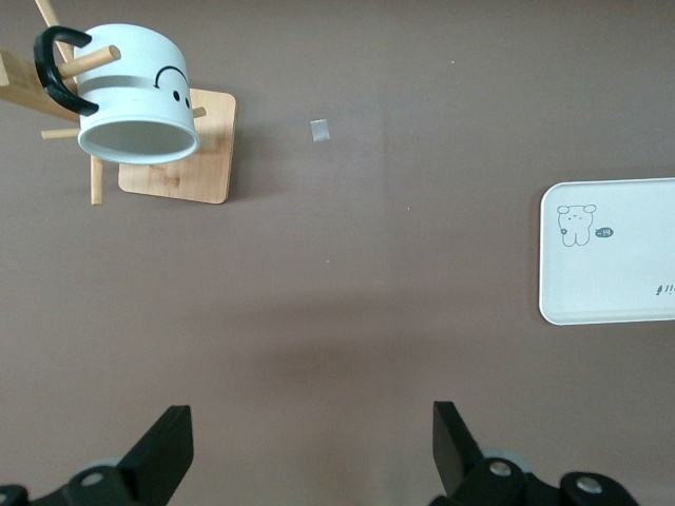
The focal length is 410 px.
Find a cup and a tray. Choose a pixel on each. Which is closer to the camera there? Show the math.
Cup: pixel (132, 104), depth: about 30.7 cm
Tray: pixel (608, 231), depth: about 61.9 cm
Depths: 30.7 < 61.9
Closer: cup
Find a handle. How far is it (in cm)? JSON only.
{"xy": [64, 97], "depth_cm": 29.4}
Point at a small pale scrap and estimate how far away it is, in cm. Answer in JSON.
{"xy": [320, 125], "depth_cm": 59.9}
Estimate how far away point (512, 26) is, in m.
0.58
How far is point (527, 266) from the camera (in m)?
0.63
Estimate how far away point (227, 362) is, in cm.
64.2
